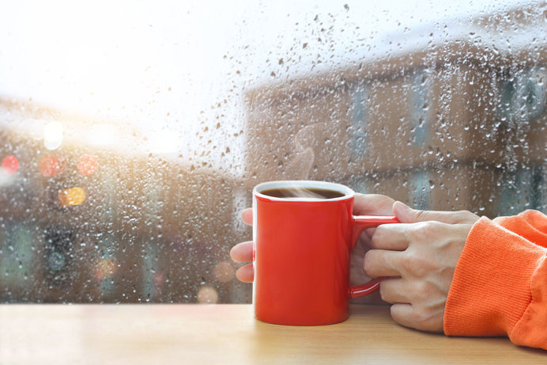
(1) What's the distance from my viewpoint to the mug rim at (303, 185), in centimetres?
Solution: 65.8 centimetres
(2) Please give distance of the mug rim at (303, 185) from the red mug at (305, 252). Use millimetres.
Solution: 72 millimetres
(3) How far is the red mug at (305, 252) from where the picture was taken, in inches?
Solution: 24.0 inches
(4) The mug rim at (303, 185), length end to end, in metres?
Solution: 0.086 metres
